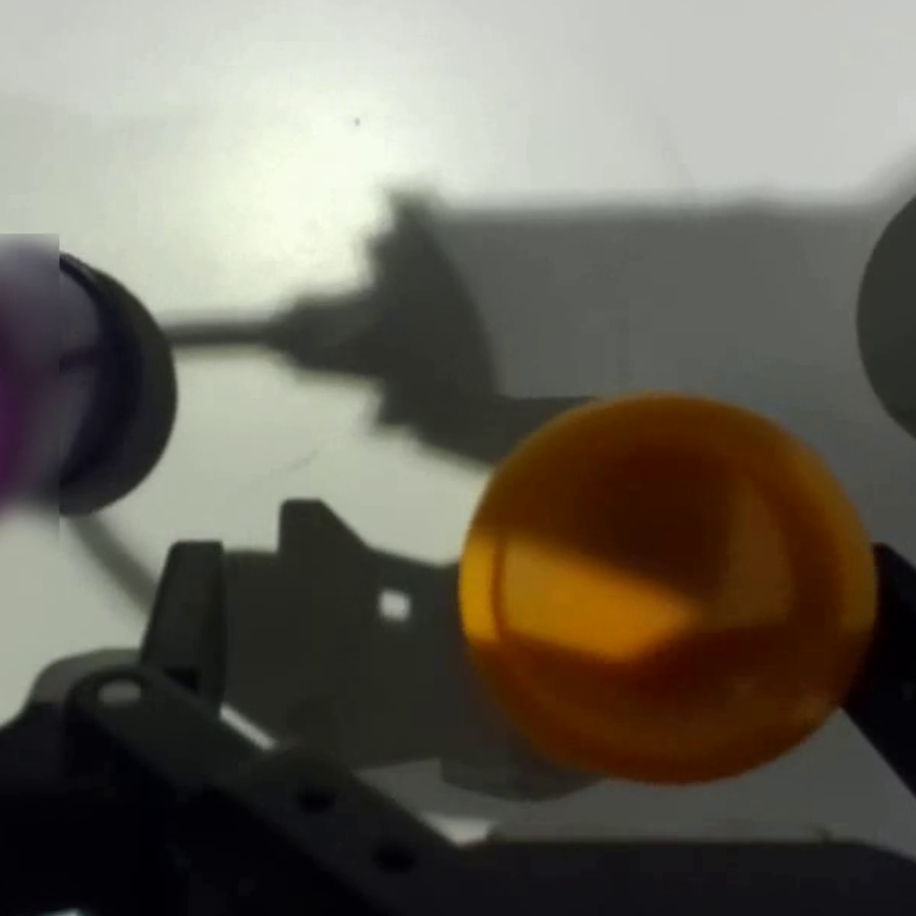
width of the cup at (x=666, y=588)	5.2 centimeters
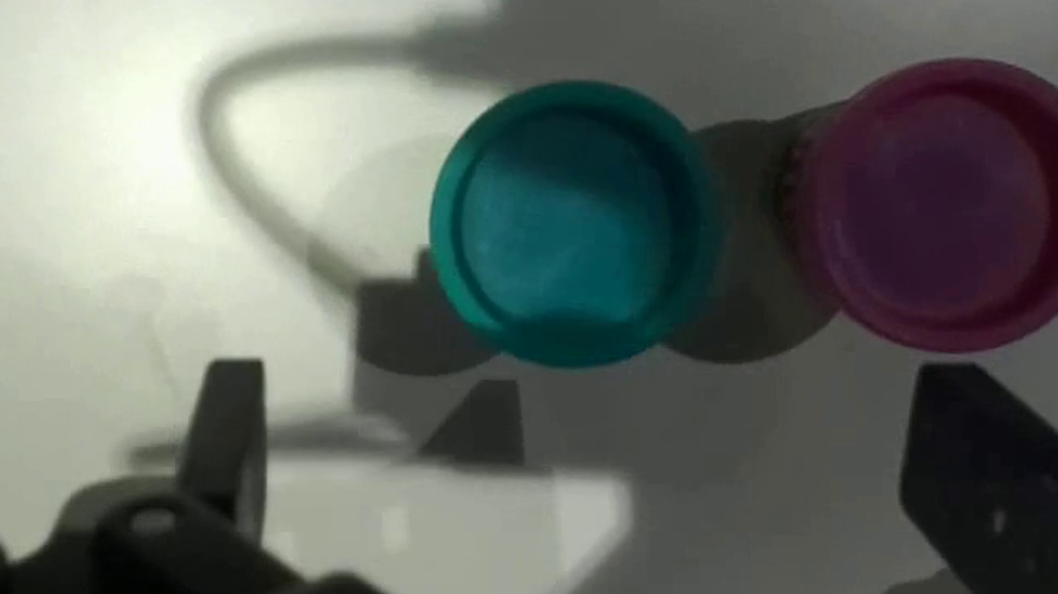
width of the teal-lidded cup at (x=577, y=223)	5.1 centimeters
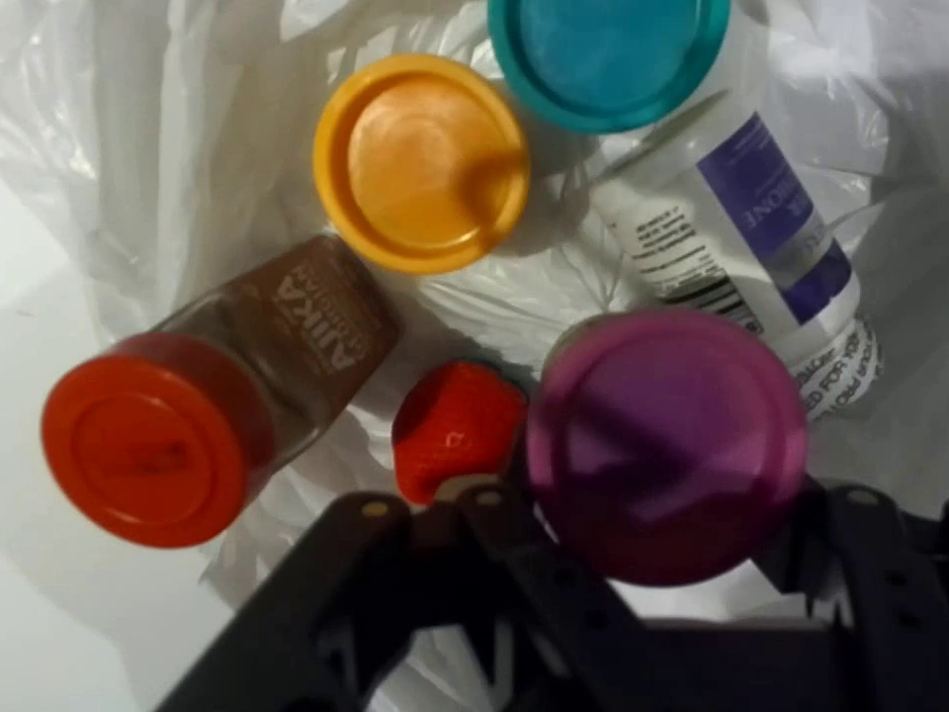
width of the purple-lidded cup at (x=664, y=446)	5.1 centimeters
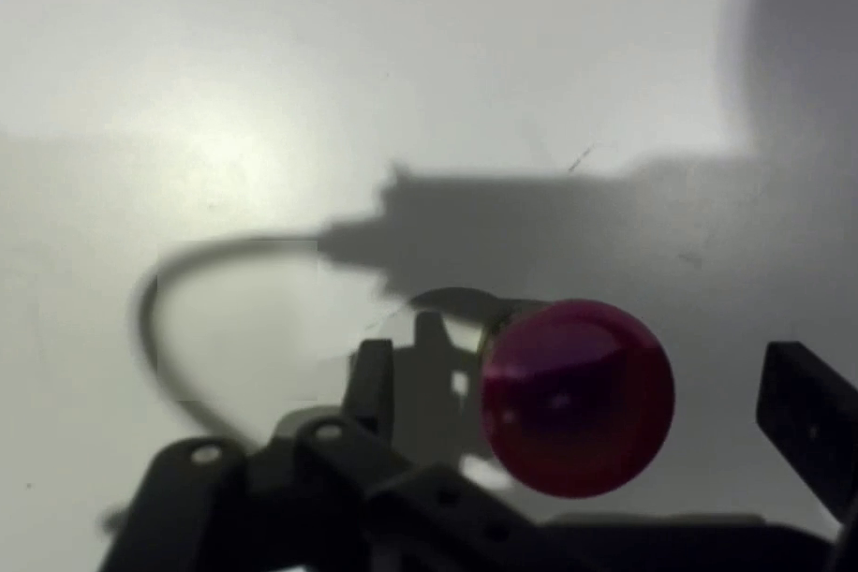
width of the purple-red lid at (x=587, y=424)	5.2 centimeters
